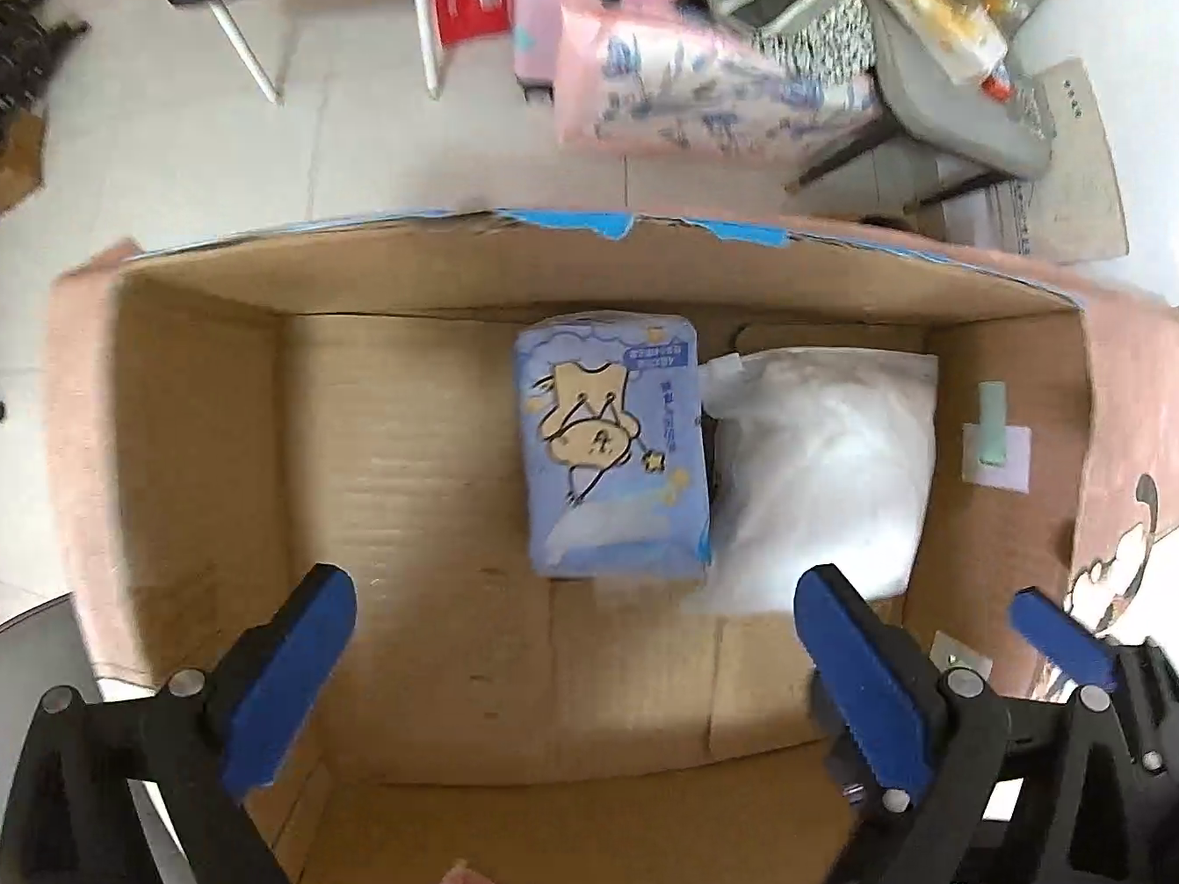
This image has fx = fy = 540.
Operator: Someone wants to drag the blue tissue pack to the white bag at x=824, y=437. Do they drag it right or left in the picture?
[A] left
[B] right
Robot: B
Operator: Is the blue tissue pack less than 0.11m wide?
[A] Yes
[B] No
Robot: A
